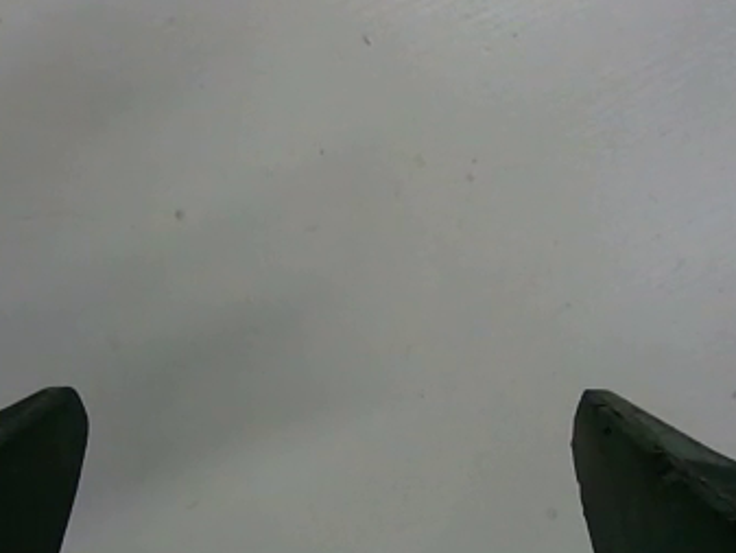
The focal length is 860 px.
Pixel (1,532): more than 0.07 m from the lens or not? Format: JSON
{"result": true}
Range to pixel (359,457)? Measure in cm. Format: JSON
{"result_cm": 33.1}
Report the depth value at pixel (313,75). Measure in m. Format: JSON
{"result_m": 0.287}
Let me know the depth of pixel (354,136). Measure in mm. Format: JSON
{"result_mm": 294}
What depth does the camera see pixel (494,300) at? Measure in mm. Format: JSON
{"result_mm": 315}
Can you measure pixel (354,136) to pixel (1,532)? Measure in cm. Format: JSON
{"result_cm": 20.2}
